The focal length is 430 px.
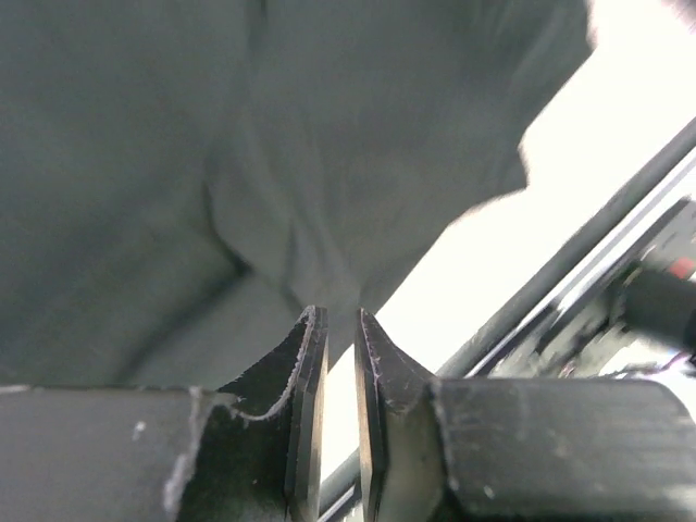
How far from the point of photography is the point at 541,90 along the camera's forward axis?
0.836 feet

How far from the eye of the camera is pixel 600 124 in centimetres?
29.4

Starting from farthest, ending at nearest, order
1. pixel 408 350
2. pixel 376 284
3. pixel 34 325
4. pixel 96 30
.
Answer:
1. pixel 408 350
2. pixel 376 284
3. pixel 34 325
4. pixel 96 30

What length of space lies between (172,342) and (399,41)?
0.194m

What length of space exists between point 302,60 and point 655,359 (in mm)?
404

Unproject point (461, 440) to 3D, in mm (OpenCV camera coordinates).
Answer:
(8, 13, 31)

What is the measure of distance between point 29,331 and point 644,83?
40.5 cm

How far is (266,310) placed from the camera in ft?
0.776

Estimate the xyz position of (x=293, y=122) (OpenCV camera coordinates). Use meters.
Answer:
(-0.028, -0.071, 0.214)

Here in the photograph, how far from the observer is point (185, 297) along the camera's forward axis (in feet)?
0.709

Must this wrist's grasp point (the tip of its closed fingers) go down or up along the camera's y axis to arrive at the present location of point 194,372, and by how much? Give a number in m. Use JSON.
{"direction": "down", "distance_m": 0.041}

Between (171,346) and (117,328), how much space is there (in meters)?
0.027

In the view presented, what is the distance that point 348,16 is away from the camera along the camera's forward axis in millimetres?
201

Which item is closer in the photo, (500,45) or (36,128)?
(36,128)

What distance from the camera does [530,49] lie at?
236mm

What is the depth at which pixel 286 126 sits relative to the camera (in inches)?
8.40

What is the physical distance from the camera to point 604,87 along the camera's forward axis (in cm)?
28.6

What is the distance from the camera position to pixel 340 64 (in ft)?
0.693

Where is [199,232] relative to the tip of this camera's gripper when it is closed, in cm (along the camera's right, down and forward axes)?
(-7.1, -3.4, 6.3)

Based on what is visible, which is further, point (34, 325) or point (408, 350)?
point (408, 350)

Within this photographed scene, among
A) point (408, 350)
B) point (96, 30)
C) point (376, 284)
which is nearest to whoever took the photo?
point (96, 30)

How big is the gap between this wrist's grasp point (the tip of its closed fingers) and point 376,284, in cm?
11.2

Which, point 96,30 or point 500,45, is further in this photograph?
point 500,45

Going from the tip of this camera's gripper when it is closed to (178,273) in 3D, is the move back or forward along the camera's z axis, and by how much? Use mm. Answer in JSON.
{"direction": "forward", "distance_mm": 63}

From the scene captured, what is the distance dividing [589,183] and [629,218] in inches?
3.00

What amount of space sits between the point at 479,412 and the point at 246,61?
0.196 meters

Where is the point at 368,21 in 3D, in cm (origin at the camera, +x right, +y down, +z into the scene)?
(0.9, -11.8, 20.6)
